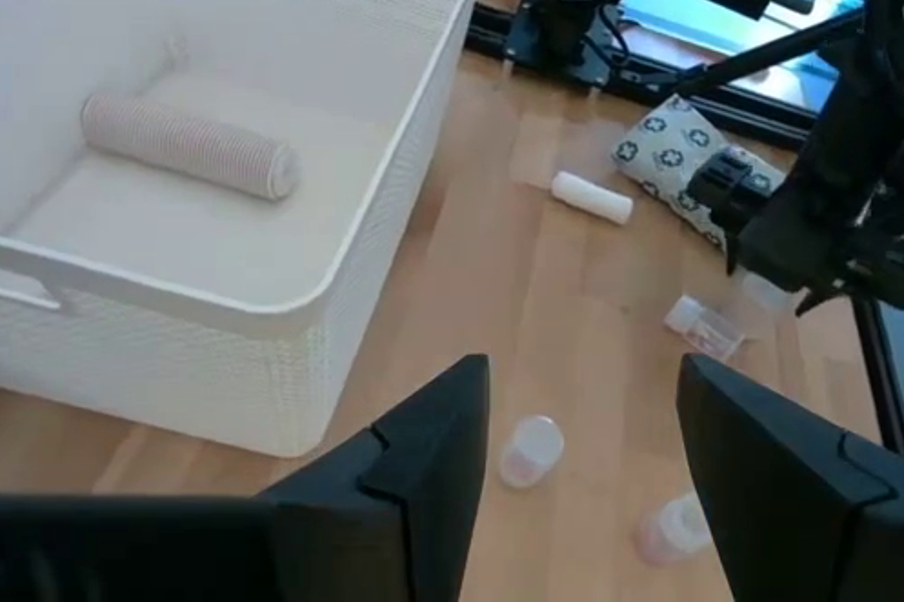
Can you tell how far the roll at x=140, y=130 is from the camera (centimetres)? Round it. About 47cm.
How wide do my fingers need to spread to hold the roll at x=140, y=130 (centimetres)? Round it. Around 5cm across.
